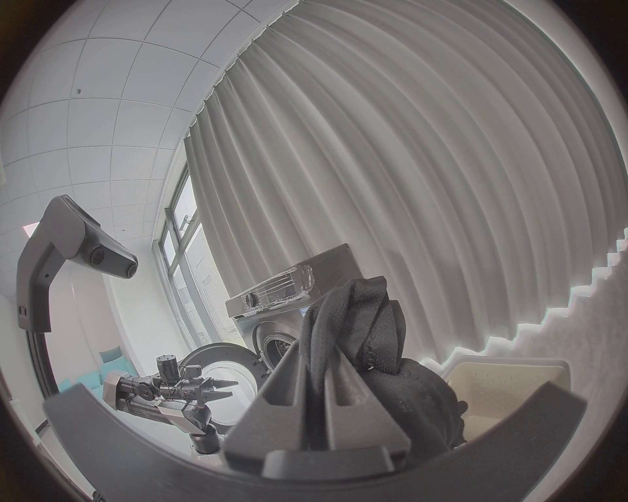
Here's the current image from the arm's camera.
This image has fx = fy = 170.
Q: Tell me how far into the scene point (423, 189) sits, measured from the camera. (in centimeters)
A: Close to 61.3 centimeters.
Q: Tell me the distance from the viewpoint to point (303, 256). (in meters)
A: Somewhere near 1.053 meters.
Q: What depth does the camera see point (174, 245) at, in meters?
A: It's about 2.526 meters away.
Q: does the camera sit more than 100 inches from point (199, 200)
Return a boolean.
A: False
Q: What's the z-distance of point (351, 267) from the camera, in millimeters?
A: Somewhere near 762 millimeters.
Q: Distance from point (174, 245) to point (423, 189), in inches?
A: About 139.4 inches.
